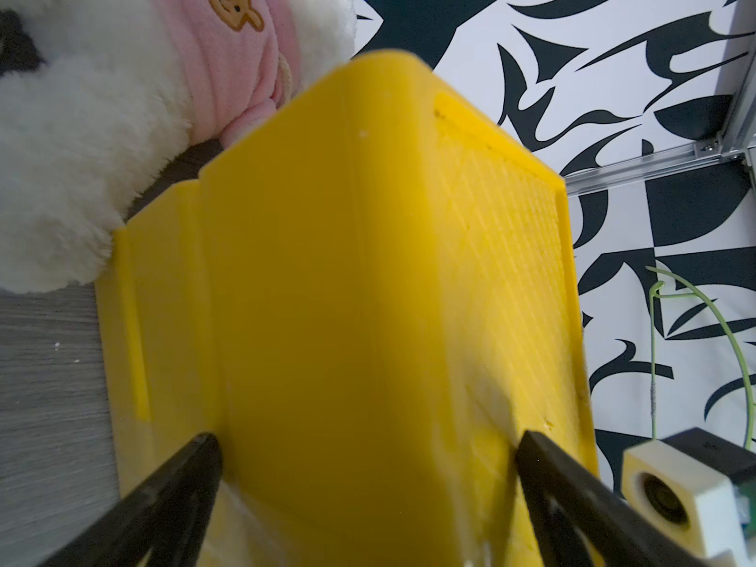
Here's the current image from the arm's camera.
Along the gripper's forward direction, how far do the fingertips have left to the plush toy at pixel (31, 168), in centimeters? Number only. 6.9
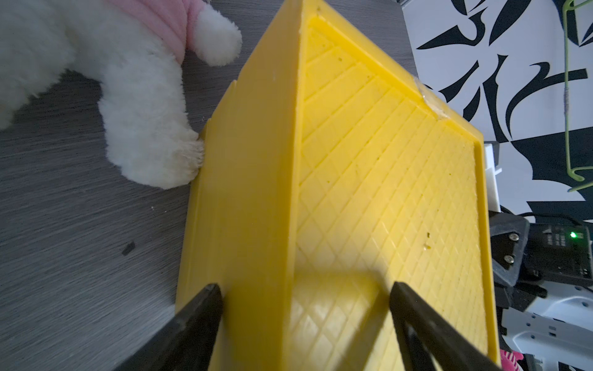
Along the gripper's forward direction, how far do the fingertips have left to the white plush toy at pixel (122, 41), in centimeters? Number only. 12.6
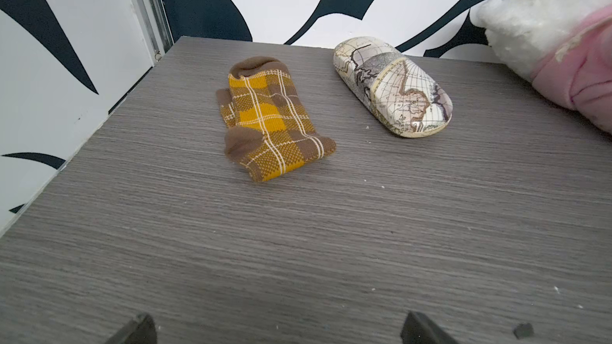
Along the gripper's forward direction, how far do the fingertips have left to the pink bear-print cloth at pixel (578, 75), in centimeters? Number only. 19.9
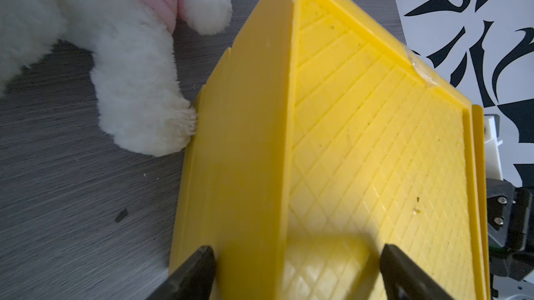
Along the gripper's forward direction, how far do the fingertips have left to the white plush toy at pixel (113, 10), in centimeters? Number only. 13.0
